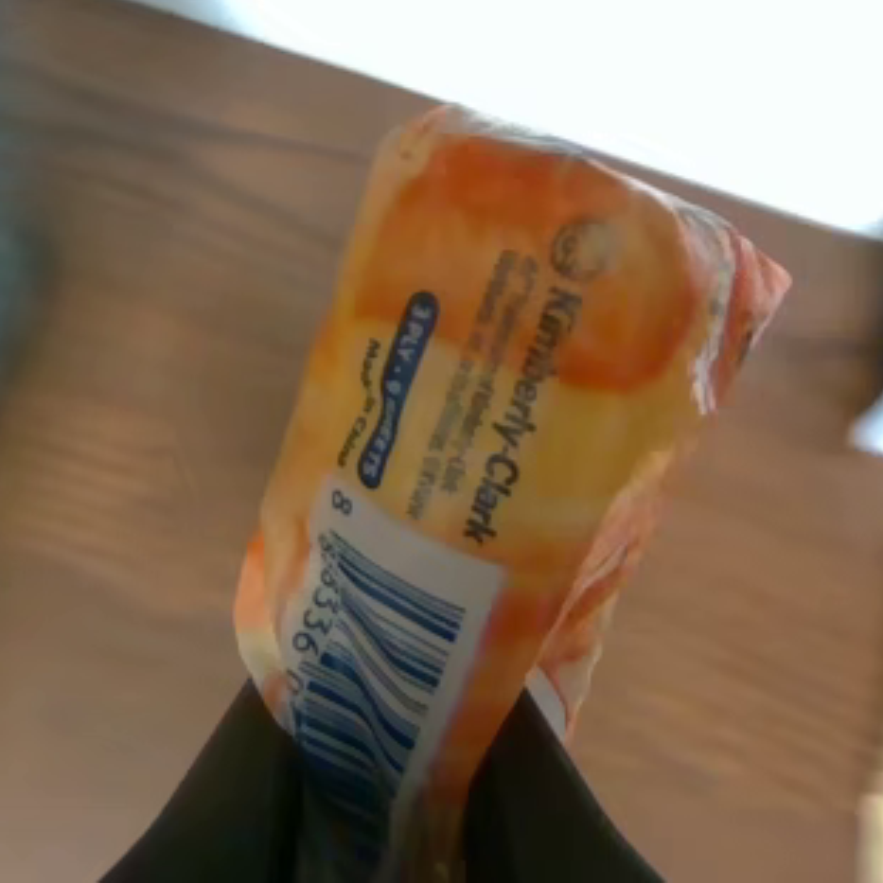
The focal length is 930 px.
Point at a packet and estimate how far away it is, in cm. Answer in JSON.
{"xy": [555, 302], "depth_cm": 6.3}
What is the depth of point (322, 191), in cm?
53.7
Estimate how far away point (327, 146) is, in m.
0.553
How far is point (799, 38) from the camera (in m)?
0.468
